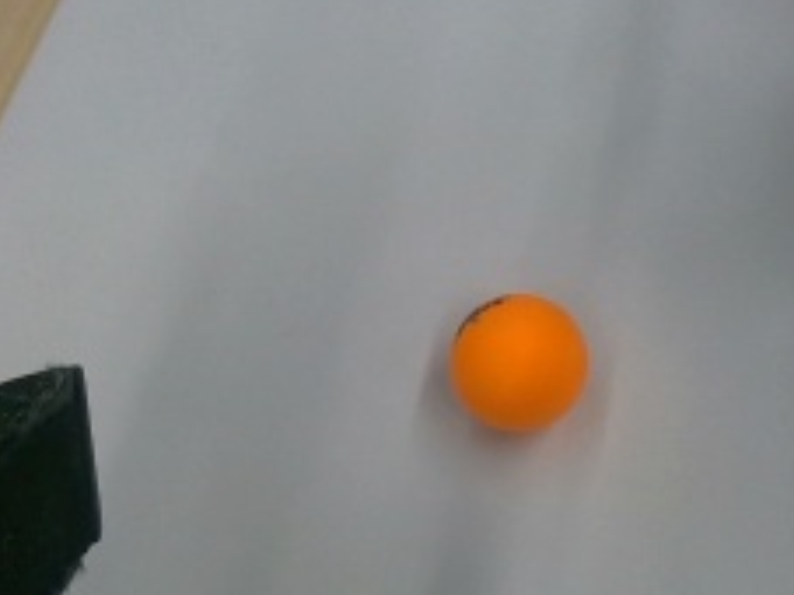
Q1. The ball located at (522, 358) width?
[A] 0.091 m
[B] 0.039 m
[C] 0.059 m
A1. B

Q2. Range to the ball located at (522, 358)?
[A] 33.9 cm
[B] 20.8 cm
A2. B

